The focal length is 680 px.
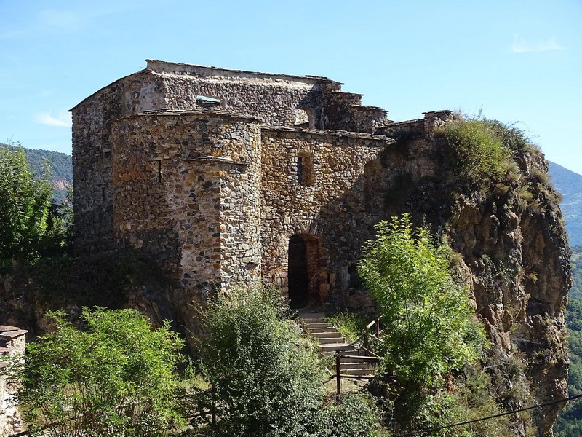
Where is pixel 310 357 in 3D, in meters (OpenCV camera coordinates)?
(0.47, 3.36, 16.34)

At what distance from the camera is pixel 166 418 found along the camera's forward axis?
46.4 ft

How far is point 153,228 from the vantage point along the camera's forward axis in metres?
19.4

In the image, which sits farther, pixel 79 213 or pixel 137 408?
pixel 79 213

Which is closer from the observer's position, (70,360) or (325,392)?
(70,360)

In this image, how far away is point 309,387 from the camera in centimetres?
1566

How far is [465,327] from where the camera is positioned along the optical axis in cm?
1944

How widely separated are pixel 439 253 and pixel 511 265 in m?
5.86

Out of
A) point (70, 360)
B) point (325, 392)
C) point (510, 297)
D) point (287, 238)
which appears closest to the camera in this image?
point (70, 360)

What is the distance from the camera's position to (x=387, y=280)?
18.6 m

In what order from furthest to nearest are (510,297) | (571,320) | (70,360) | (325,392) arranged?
1. (571,320)
2. (510,297)
3. (325,392)
4. (70,360)

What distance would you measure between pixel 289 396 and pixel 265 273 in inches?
270

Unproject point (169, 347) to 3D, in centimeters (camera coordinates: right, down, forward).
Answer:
(-269, 287, 1503)

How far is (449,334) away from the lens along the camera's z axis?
58.3 ft

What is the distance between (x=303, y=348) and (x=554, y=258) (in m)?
16.2

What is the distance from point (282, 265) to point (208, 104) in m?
6.81

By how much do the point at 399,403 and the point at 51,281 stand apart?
391 inches

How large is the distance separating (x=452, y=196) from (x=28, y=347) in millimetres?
16012

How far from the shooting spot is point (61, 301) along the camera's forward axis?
18.2 m

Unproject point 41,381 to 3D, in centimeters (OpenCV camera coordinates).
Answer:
(-481, 313, 1302)

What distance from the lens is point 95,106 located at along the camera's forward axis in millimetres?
23734

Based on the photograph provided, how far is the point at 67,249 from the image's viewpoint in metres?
23.0

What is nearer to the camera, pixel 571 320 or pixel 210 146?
pixel 210 146
